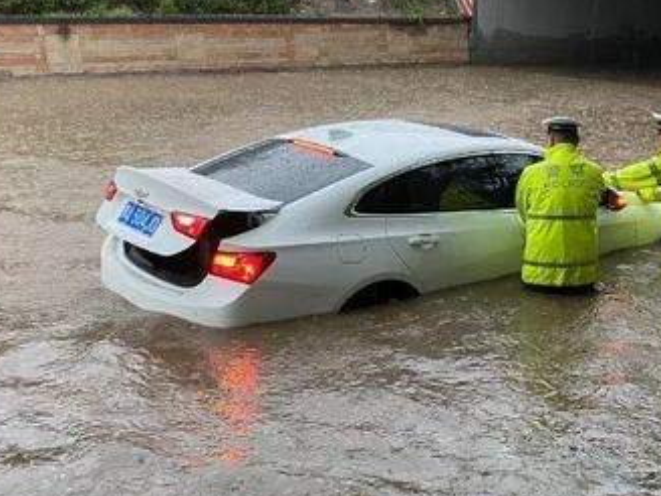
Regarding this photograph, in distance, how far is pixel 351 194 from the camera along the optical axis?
646 cm

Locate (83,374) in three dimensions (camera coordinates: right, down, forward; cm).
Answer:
(-134, 68, 595)

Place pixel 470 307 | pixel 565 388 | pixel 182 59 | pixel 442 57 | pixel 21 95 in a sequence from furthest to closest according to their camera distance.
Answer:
1. pixel 442 57
2. pixel 182 59
3. pixel 21 95
4. pixel 470 307
5. pixel 565 388

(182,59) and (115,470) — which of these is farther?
(182,59)

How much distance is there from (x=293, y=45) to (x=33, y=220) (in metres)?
15.5

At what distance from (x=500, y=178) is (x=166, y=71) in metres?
16.1

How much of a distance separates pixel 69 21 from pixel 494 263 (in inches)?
624

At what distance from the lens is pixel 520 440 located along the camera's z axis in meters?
5.16

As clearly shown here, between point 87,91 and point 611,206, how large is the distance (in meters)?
13.0

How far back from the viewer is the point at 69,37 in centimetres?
2127

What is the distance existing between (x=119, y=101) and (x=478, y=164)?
38.2 ft

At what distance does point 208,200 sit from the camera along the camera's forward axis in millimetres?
6189

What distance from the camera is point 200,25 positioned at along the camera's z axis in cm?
2291

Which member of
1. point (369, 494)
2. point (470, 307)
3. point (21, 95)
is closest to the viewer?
point (369, 494)

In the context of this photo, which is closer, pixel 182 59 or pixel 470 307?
pixel 470 307

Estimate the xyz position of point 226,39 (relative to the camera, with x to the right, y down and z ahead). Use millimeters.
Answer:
(-2271, -4596, 23300)

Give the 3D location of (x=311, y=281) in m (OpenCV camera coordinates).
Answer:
(-0.11, 0.20, 6.40)

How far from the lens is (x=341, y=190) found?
645cm

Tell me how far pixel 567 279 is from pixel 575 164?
2.65ft

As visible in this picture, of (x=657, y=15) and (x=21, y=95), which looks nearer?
(x=21, y=95)

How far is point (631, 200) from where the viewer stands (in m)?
8.46

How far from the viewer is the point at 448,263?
7.05 m

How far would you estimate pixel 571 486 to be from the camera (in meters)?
4.69
